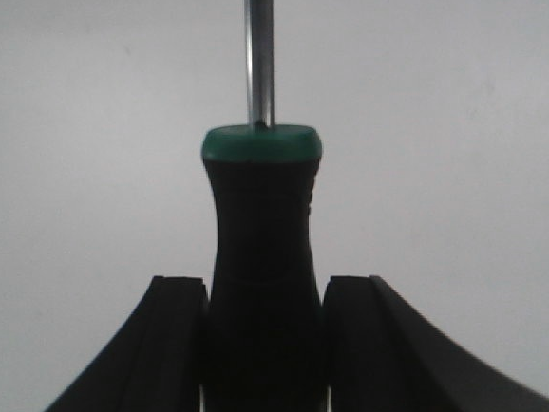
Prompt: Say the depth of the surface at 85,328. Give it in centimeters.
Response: Estimated at 36.5 centimeters.

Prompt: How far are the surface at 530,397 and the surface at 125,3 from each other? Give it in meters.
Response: The distance is about 0.471 meters.

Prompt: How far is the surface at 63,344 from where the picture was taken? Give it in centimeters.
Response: Depth: 36.4 centimeters.

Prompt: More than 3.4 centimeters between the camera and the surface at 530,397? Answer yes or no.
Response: yes

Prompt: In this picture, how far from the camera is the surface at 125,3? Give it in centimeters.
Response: About 44.4 centimeters.

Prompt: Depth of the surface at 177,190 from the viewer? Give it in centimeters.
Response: Approximately 38.6 centimeters.

